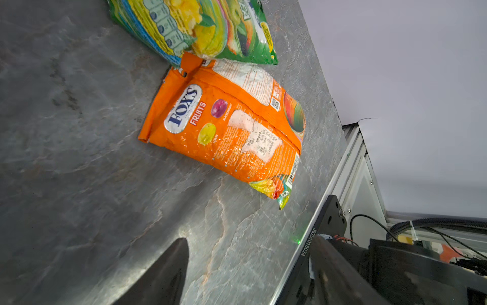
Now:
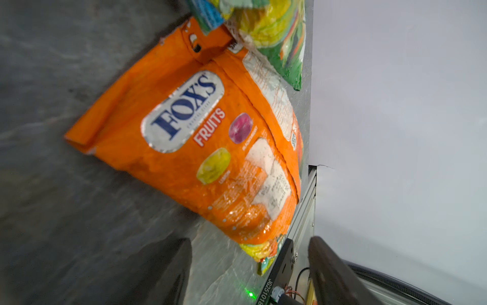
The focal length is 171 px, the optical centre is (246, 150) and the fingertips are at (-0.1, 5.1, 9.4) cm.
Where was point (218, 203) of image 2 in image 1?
[216, 155]
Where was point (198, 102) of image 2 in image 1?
[189, 103]
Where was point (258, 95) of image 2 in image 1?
[228, 84]
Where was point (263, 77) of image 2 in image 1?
[233, 70]
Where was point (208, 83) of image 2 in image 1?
[192, 91]
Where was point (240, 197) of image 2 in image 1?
[230, 149]
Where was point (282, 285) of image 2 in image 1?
[331, 234]
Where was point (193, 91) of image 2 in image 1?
[185, 98]
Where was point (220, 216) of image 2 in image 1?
[222, 163]
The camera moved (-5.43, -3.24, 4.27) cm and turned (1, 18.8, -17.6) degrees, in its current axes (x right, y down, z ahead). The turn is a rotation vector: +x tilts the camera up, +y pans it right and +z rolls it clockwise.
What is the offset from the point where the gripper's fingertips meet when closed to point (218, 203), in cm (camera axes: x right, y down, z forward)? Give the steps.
Same point in image 1: (216, 155)
Lens distortion: small
With the camera's turn undone = (216, 155) rotated by (-1, -18.8, 17.6) degrees = (153, 139)
Parallax in x = 153 − 218 = -65 px
Pixels from centre = 153 − 246 = -93 px
Depth = (focal length × move right − pixels from centre × move ahead) ÷ parallax = (171 × (-5.43) − (-93) × 4.27) ÷ (-65) = (-928.53 − (-397.11)) ÷ (-65) = -531.42 ÷ (-65) = 8.2 cm
Right of the camera = (x − centre x) × depth ÷ focal length = (218 − 246) × 8.2 ÷ 171 = -1.3 cm
Down from the camera = (y − centre y) × depth ÷ focal length = (203 − 150) × 8.2 ÷ 171 = 2.5 cm
Offset = (right, down, depth) − fingertips = (-1.3, 2.5, 8.2) − (-0.1, 5.1, 9.4) = (-1.2, -2.6, -1.2) cm
Between the fingers? no
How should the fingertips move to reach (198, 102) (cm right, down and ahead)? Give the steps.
Same point in image 1: (189, 103)
Lens distortion: small
With the camera's turn undone = (189, 103) rotated by (-1, -18.8, 17.6) degrees = (139, 72)
Parallax in x = 139 − 198 = -59 px
Pixels from centre = 139 − 246 = -107 px
Depth = (focal length × move right − pixels from centre × move ahead) ÷ parallax = (171 × (-5.43) − (-107) × 4.27) ÷ (-59) = (-928.53 − (-456.89)) ÷ (-59) = -471.64 ÷ (-59) = 8.0 cm
Right of the camera ≈ -2.2 cm
Down from the camera ≈ -2.1 cm
Offset = (right, down, depth) − fingertips = (-2.2, -2.1, 8.0) − (-0.1, 5.1, 9.4) = (-2.1, -7.2, -1.4) cm
Between the fingers? no
